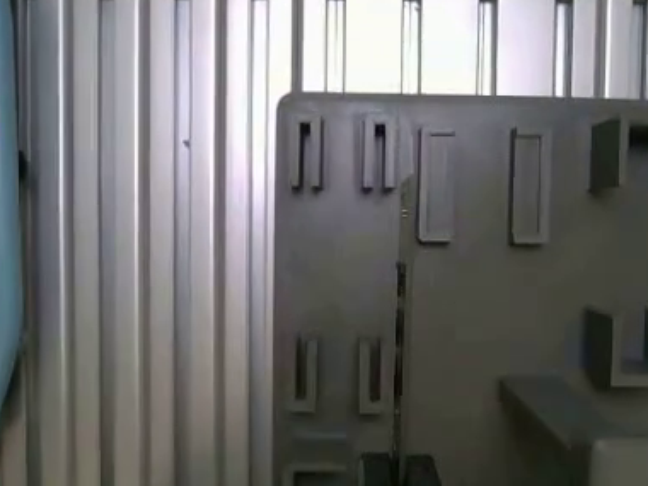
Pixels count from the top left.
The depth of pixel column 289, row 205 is 348 millimetres.
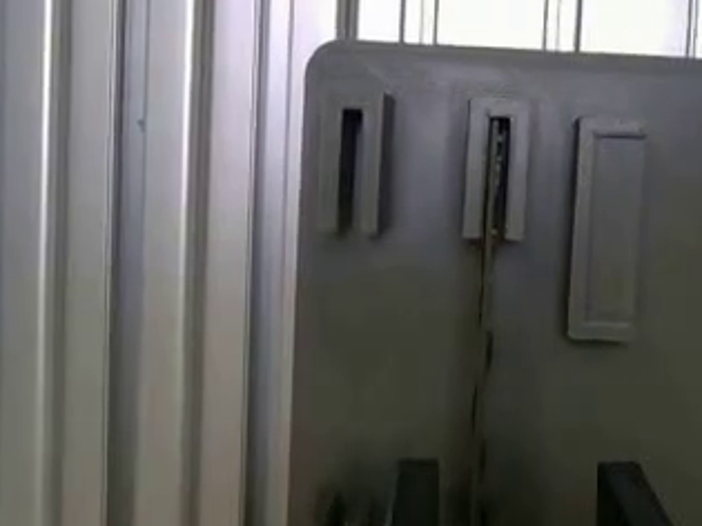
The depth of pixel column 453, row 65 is 231 millimetres.
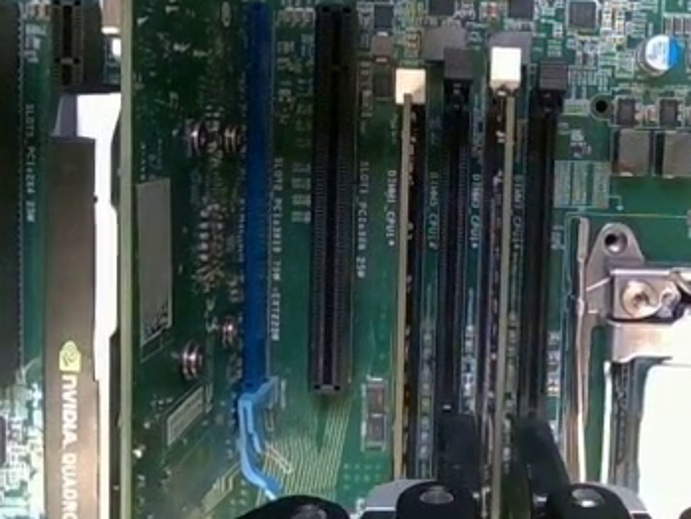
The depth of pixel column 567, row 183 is 181 millimetres.
